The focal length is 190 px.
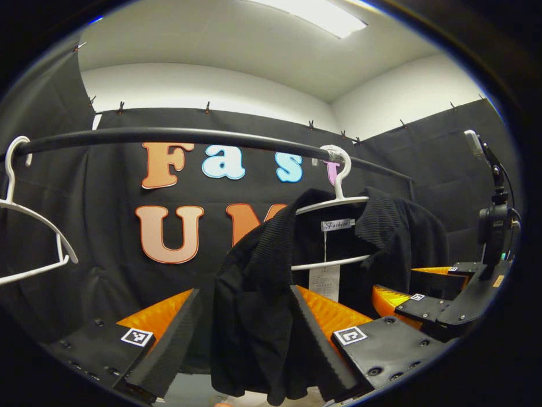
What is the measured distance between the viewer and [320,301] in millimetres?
115

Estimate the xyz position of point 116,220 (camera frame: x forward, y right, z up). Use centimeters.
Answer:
(62.7, -70.1, -8.8)

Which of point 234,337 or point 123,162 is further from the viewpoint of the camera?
point 123,162

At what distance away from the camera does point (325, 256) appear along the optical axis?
27.0 centimetres

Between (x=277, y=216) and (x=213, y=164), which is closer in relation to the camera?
(x=277, y=216)

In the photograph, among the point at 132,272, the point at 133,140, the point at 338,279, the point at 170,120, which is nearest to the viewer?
the point at 133,140

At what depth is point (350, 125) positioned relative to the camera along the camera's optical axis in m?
2.47

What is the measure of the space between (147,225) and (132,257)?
0.20m

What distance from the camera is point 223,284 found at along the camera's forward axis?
0.24 metres

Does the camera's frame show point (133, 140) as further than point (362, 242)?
No

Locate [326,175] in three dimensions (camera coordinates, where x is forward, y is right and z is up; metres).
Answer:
(1.212, 0.382, 0.218)

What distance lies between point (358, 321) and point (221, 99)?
2.18m

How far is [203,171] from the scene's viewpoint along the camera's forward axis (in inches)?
33.43

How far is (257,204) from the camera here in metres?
0.92

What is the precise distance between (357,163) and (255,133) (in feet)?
2.96

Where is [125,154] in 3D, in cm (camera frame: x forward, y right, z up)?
(68.6, -71.9, 29.2)

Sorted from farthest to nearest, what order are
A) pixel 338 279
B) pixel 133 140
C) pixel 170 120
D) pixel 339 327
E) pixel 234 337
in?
pixel 170 120, pixel 338 279, pixel 234 337, pixel 133 140, pixel 339 327

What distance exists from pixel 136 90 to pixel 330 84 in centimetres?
271.6

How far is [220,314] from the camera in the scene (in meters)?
0.23

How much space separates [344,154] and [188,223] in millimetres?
701

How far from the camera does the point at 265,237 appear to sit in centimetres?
24.3

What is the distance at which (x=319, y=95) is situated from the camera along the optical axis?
253.2cm

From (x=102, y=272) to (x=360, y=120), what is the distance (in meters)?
3.32
